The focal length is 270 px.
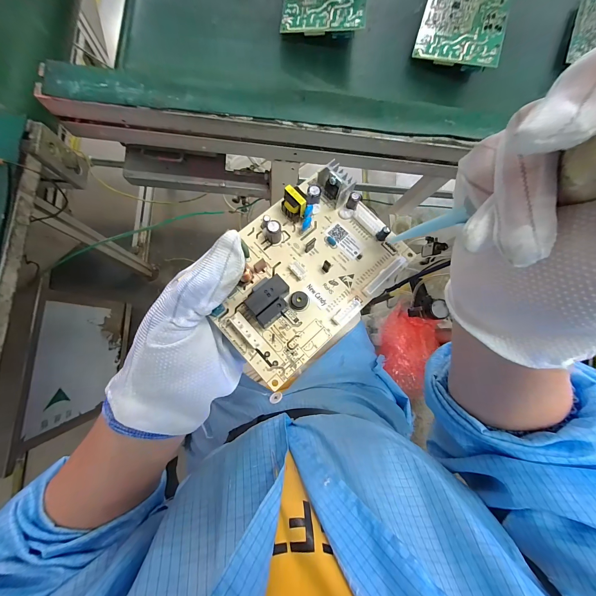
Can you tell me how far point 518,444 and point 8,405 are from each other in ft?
2.52

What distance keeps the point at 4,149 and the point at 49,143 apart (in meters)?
0.04

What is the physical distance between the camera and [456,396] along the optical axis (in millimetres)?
228

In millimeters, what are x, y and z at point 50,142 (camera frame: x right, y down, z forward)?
(-299, -187, 321)

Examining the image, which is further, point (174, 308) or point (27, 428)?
point (27, 428)

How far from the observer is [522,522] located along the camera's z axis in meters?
0.18

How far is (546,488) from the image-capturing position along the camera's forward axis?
17.4 cm

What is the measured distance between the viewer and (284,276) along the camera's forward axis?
18.8cm

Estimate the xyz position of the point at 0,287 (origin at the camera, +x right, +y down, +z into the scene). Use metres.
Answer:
(-0.312, -0.011, 0.279)

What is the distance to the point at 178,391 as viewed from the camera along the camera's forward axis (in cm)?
16.8

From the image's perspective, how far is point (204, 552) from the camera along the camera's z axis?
0.534 ft

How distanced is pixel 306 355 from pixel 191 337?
0.07 m

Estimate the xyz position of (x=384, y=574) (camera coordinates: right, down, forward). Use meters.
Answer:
(0.047, 0.151, 0.145)

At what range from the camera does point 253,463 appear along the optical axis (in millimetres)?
197

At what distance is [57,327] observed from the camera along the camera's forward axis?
61.3 cm

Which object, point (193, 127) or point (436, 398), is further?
point (193, 127)

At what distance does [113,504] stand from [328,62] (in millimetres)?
519

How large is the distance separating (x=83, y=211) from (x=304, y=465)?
1303 millimetres

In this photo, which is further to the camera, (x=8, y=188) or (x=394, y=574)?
(x=8, y=188)

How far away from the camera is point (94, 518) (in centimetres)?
20.6

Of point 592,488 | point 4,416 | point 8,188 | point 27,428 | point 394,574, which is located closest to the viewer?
point 394,574

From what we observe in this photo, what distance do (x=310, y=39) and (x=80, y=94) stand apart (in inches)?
10.84

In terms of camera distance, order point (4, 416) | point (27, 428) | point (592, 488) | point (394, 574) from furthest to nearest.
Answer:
point (27, 428) → point (4, 416) → point (592, 488) → point (394, 574)
